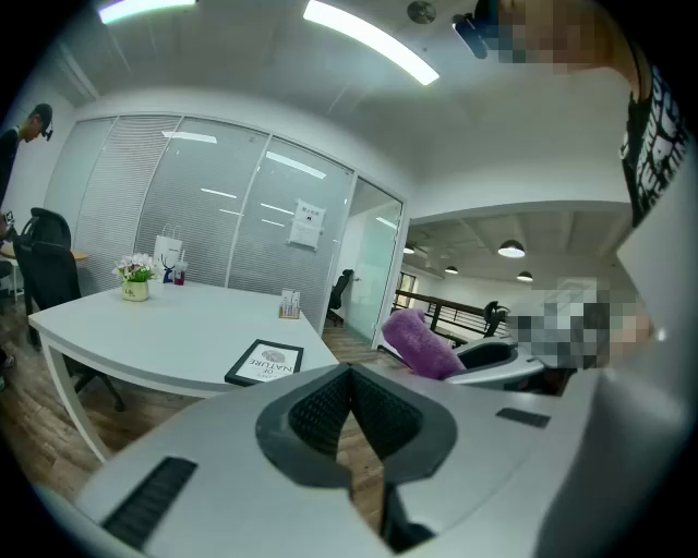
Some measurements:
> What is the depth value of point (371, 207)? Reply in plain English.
That's 2.88 meters.
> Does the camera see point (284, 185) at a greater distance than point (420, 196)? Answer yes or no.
No.
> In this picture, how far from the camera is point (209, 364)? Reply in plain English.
Its depth is about 0.29 meters.
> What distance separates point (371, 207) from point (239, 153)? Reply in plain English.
Roughly 2.24 meters in a straight line.
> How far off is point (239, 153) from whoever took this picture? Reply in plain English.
About 1.35 meters from the camera.
